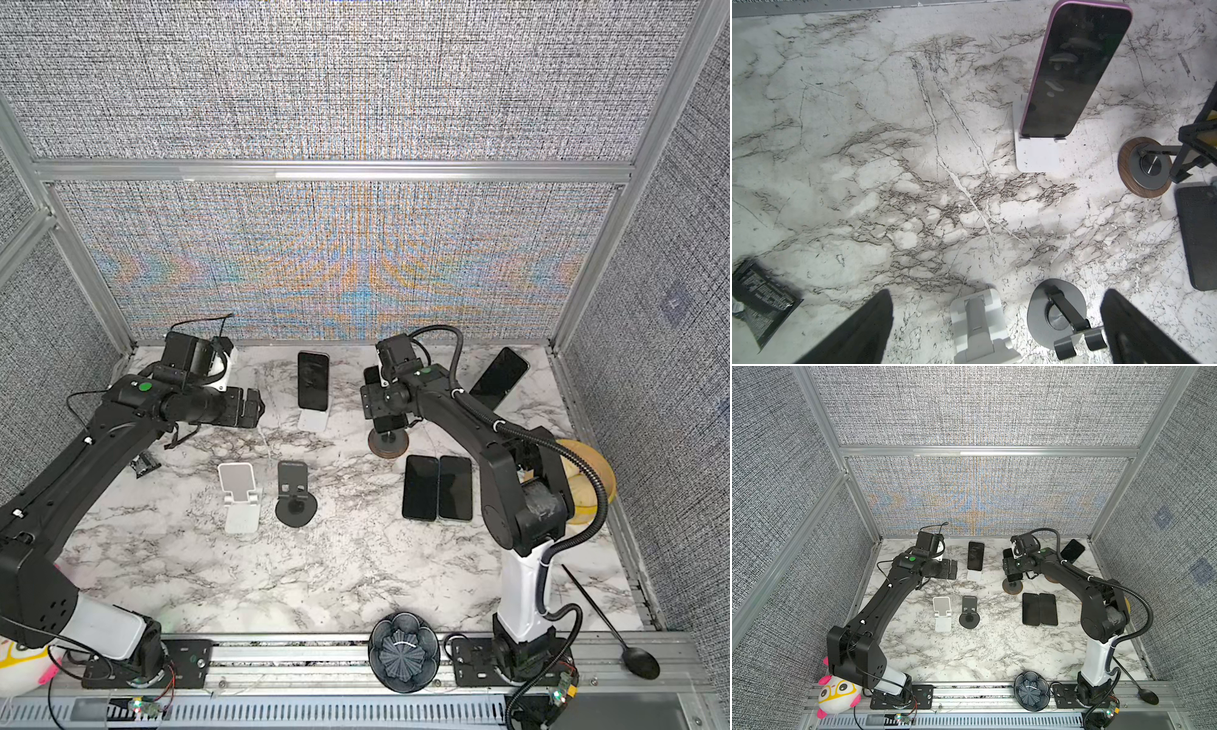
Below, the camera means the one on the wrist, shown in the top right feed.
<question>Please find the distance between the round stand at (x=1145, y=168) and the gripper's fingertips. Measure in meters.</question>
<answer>0.341</answer>
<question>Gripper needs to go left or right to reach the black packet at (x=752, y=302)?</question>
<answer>left</answer>
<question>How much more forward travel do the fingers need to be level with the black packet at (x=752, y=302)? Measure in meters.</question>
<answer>0.096</answer>
